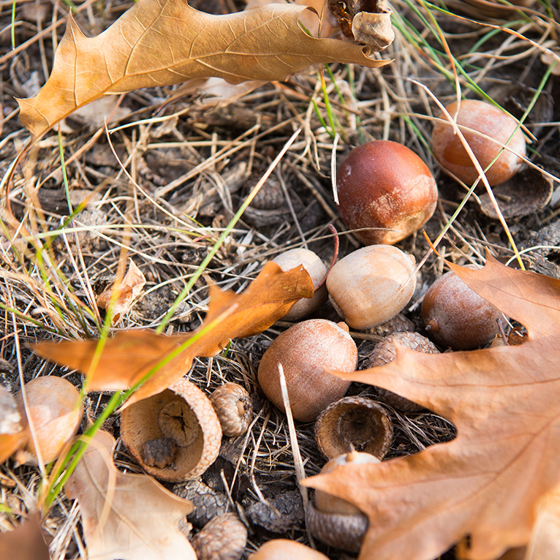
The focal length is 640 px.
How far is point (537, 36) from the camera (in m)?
0.177
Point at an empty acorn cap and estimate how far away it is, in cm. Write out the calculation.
Position in the image: (172, 432)
Edges: (120, 428), (220, 436)
Span in pixels = sqrt((220 - 120)^2 + (436 - 428)^2) = 100 px
Actual span ≈ 2.0 cm
Distance = focal length * actual span / span in pixels = 640 * 2.0 / 100 = 12.8 cm
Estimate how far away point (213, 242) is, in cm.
15.2
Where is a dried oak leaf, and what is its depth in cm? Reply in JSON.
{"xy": [536, 405], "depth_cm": 10.4}
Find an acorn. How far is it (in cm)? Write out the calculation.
Position in the image: (384, 191)
Edges: (371, 141), (398, 240)
Span in pixels = sqrt((398 - 371)^2 + (240 - 141)^2) = 103 px
Actual span ≈ 2.4 cm
Distance = focal length * actual span / span in pixels = 640 * 2.4 / 103 = 14.9 cm
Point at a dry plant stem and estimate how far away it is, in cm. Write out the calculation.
Position in the image: (225, 232)
Edges: (156, 331), (300, 127)
Span in pixels = sqrt((300 - 156)^2 + (331 - 127)^2) = 250 px
Actual span ≈ 4.7 cm
Distance = focal length * actual span / span in pixels = 640 * 4.7 / 250 = 12.0 cm
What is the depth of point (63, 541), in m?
0.111
